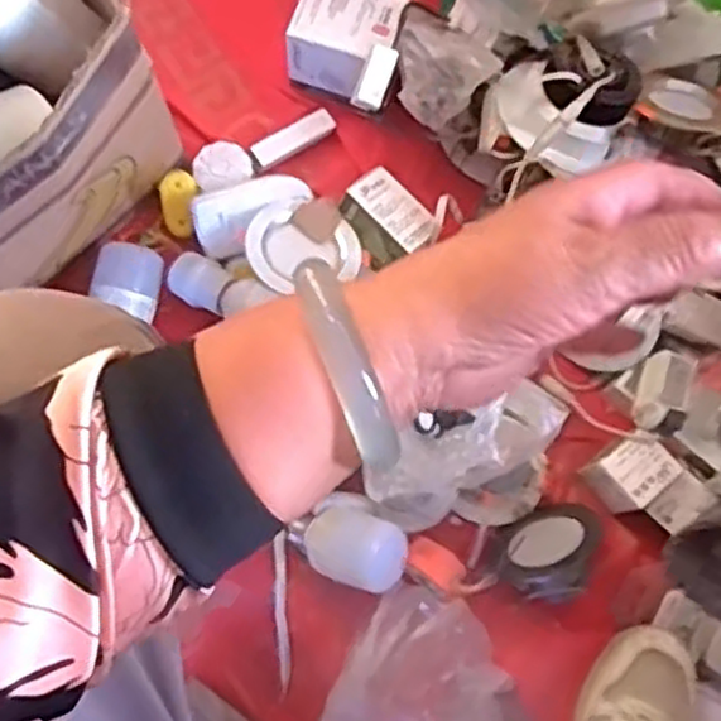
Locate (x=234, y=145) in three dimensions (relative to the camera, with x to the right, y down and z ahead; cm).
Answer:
(-11.7, -20.0, 84.8)

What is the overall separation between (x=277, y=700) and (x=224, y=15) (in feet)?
2.097

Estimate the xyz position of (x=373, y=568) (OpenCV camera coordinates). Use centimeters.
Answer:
(1.0, 16.8, 73.9)

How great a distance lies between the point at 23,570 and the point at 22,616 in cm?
1.5

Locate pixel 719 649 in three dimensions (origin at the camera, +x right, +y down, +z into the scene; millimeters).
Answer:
(298, 241, 767)

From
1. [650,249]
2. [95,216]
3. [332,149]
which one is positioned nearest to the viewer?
[650,249]

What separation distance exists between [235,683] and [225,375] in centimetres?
56.3

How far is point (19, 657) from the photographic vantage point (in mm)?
281

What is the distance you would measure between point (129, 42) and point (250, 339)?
0.415 m

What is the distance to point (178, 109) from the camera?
2.914 ft

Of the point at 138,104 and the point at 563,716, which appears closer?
the point at 138,104

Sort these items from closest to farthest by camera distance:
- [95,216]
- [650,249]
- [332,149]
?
[650,249]
[95,216]
[332,149]

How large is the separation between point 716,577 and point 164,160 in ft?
2.026

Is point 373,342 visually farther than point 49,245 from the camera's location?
No

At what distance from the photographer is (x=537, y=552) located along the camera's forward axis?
748mm

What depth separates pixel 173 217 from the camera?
837 millimetres

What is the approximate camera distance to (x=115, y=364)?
0.304m

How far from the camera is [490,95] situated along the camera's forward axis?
81.2 cm

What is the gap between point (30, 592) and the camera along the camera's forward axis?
279 mm

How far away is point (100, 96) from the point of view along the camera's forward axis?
0.628 metres

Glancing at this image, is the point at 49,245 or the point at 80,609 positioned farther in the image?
the point at 49,245

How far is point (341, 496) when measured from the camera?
2.601 ft

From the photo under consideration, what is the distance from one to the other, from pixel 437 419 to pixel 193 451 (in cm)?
48.2
